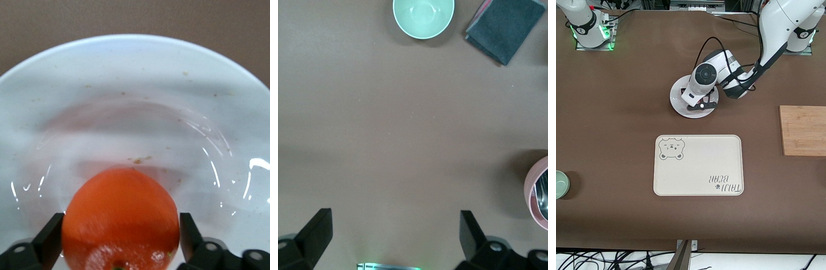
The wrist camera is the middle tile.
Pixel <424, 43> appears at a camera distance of 49 centimeters.
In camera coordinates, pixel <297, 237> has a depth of 11 centimeters.
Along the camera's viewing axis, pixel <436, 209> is 59 centimeters out.
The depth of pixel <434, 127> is 53 centimeters.
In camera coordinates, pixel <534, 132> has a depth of 53 centimeters.
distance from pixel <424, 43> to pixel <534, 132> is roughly 34 centimeters
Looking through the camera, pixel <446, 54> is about 49 centimeters away.
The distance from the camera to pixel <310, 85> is 52 centimeters.
